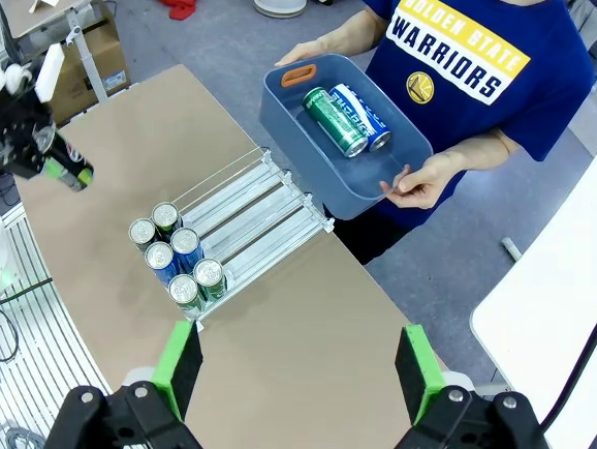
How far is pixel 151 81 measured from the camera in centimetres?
104.3

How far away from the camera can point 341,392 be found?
68.9 centimetres

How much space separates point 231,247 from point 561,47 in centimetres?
76.9

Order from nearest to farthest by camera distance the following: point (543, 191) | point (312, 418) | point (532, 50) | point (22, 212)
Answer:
1. point (532, 50)
2. point (312, 418)
3. point (22, 212)
4. point (543, 191)

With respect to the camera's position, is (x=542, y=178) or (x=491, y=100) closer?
(x=491, y=100)

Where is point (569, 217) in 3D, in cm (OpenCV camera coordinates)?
(62.5, -1.8, 71.0)

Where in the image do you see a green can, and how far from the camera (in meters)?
(334,117), 0.723 meters

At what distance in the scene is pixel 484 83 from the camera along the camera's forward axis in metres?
0.59

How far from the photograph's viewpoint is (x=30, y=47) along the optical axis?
2.06 meters

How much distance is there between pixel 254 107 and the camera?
214.1cm

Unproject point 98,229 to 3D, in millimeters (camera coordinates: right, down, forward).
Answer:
(-488, 10, 833)

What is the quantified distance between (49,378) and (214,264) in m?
0.54

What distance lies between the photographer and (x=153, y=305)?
2.517 ft

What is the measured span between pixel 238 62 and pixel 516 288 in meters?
2.20

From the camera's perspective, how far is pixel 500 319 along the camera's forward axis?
0.63m

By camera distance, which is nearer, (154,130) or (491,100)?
(491,100)

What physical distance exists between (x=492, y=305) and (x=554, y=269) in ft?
0.61

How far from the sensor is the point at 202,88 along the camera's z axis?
1.02 m

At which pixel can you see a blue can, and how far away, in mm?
(363, 115), 723 mm
